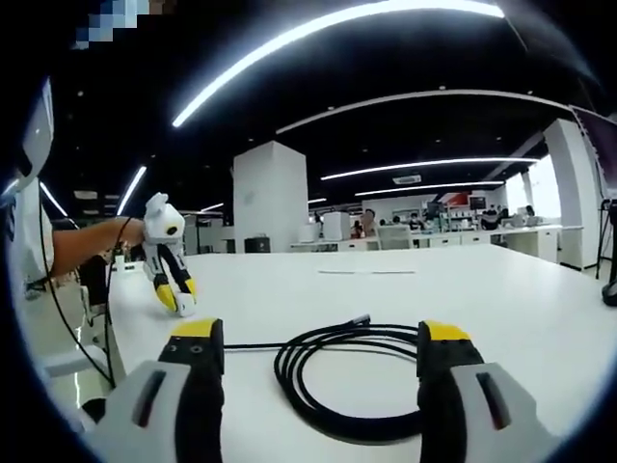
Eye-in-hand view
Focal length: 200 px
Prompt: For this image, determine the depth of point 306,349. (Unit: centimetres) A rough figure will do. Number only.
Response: 19

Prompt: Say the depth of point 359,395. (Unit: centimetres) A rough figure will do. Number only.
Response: 12

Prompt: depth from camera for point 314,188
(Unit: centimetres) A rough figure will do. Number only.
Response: 566

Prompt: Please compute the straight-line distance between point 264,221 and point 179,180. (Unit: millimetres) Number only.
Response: 3121

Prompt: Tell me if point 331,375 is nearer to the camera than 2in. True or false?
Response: False.

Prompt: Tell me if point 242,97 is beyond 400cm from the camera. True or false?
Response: False.

